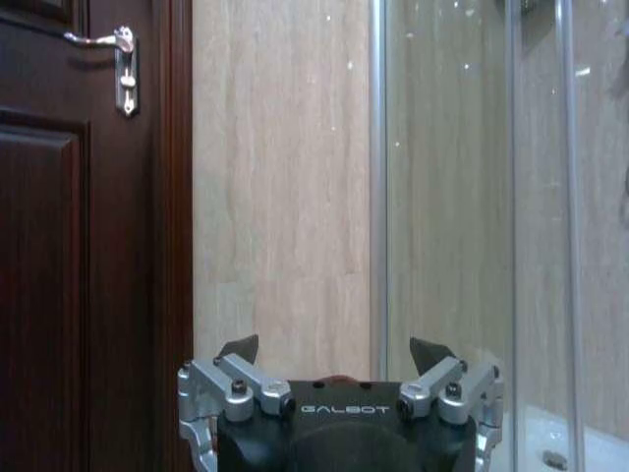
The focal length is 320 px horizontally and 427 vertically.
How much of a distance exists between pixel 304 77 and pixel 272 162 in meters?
0.20

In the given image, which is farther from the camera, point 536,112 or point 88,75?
point 88,75

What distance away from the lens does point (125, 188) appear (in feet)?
2.34

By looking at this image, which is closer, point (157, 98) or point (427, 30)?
point (157, 98)

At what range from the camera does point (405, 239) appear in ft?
2.86

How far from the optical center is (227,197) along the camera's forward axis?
0.73 meters

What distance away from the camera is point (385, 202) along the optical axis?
92.0cm

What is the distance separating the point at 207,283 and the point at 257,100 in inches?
13.58

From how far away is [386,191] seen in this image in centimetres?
92.1

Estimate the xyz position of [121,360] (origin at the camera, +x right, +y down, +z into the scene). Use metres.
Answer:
(-0.442, 0.206, 0.707)

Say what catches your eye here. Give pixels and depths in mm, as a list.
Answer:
- pale stone-look wall panel [280, 197]: 796 mm

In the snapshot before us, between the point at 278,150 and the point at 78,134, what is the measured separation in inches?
16.80

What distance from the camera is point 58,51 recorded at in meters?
0.66

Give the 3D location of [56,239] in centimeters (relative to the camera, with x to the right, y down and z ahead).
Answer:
(-54.1, 0.4, 65.1)

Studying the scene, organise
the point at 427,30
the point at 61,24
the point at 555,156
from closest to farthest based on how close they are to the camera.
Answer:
the point at 555,156
the point at 61,24
the point at 427,30

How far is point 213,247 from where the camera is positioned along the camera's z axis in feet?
2.34

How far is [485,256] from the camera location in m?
0.69

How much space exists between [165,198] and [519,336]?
2.422 ft
